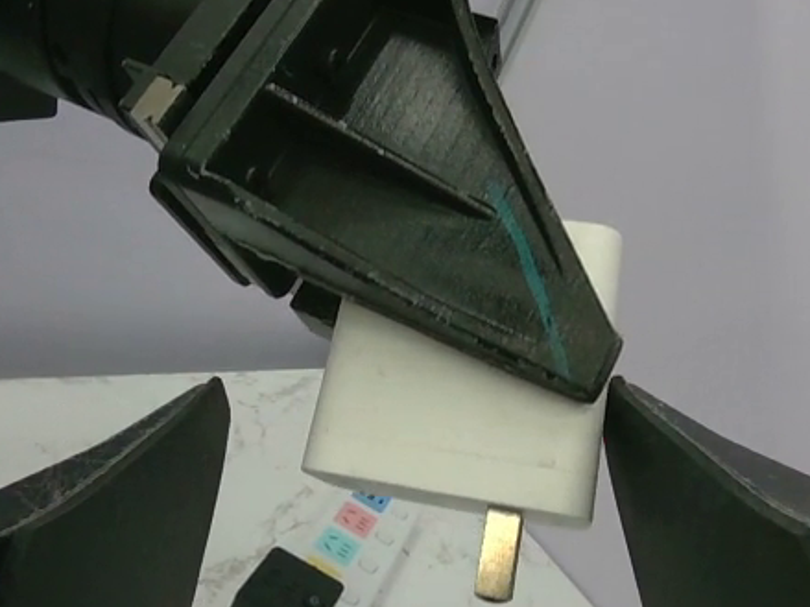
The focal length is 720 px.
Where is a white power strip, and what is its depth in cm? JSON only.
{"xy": [355, 543], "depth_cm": 63.2}
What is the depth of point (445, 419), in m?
0.129
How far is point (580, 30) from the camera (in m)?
0.780
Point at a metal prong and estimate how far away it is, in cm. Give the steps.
Position in the image: (502, 526)
Opposite edges: (492, 600), (505, 510)
Size in pixels = sqrt((505 - 492)^2 + (600 - 510)^2) = 91 px
Actual size: about 1.5 cm
Depth = focal length * actual size / size in pixels = 720 * 1.5 / 91 = 11.9 cm
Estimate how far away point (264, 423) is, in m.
0.776
